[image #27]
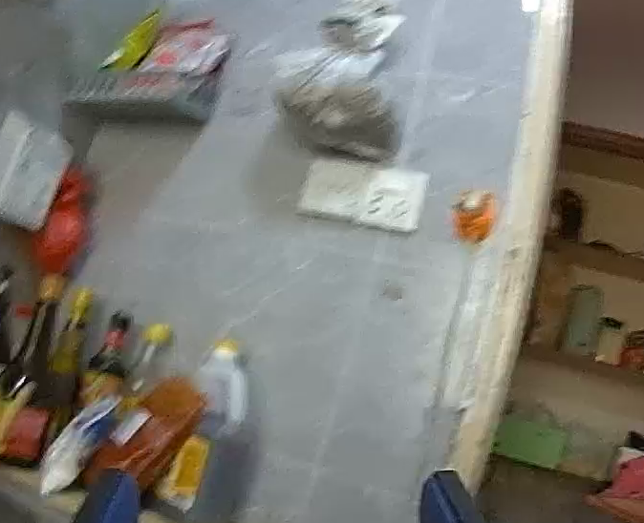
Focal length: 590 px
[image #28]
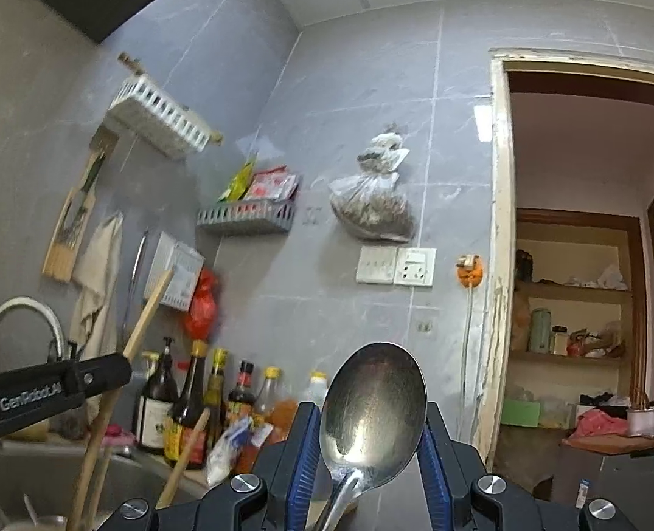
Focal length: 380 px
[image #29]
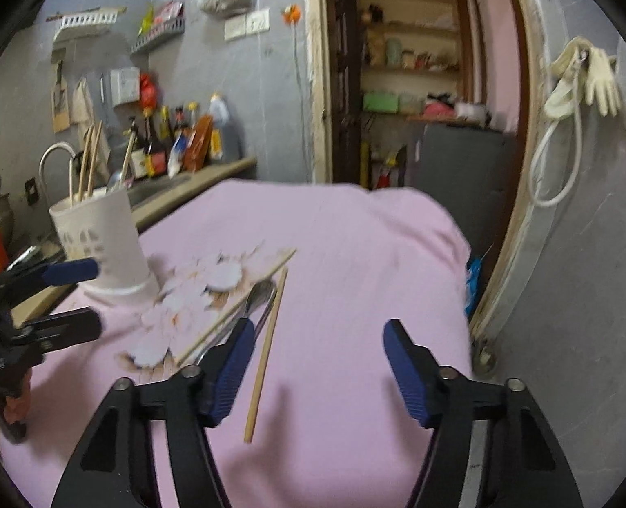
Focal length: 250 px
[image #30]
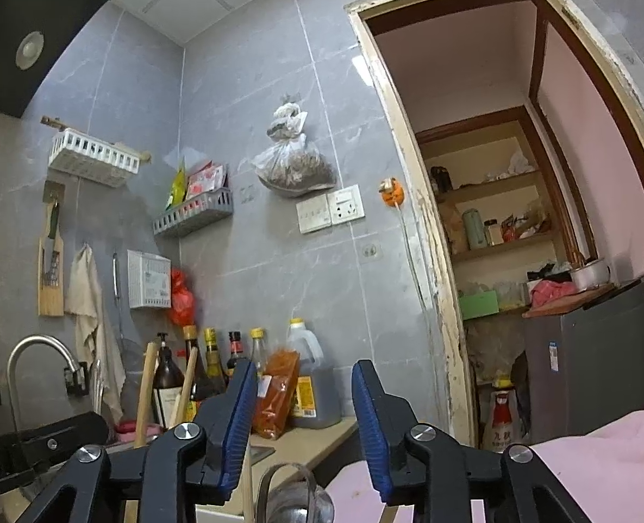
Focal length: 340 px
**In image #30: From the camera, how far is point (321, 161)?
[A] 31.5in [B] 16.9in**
[A] 31.5in

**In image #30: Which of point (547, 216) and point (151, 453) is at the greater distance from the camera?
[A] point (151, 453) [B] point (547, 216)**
[B] point (547, 216)

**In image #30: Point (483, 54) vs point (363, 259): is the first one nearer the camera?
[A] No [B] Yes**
[A] No

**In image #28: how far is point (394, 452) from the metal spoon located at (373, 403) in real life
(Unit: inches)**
0.7in

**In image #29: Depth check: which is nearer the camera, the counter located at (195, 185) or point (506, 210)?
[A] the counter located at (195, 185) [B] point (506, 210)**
[A] the counter located at (195, 185)

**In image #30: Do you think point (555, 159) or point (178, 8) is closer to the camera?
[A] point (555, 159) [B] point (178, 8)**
[B] point (178, 8)

